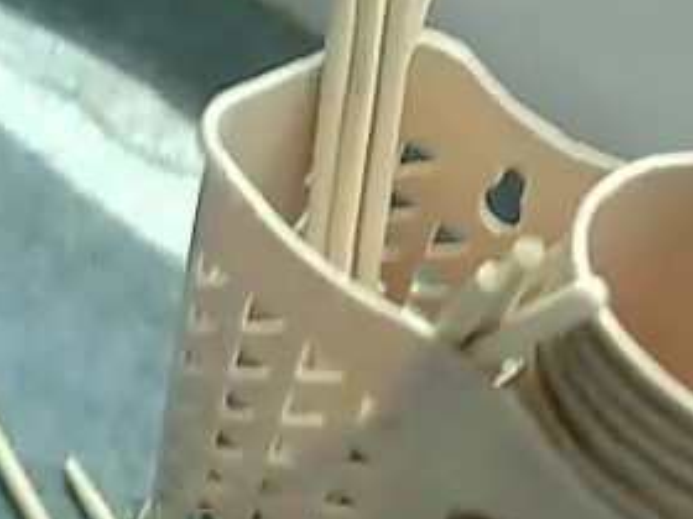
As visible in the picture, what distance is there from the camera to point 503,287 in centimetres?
16.8

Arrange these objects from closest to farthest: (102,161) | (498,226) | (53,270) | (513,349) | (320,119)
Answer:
1. (513,349)
2. (320,119)
3. (498,226)
4. (53,270)
5. (102,161)

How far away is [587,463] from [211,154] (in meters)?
0.087

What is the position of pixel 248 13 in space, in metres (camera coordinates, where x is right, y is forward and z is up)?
(-0.046, 0.528, 0.115)

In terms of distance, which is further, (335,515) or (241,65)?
(241,65)

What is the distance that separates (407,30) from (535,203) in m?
0.049

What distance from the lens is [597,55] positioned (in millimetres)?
459

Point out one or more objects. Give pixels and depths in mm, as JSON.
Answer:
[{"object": "cream basket", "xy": [313, 409], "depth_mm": 222}]

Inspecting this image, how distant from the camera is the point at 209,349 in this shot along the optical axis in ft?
0.778

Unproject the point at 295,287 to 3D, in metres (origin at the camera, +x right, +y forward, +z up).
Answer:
(-0.009, 0.205, -0.005)

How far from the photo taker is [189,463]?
26.8 centimetres

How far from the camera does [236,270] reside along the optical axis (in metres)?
0.216

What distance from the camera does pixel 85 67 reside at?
46.7 cm

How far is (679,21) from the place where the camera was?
43.3 centimetres

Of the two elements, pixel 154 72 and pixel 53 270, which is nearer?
pixel 53 270

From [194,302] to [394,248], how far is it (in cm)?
6.9

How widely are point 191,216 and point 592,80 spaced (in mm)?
174

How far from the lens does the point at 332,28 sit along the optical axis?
8.96 inches
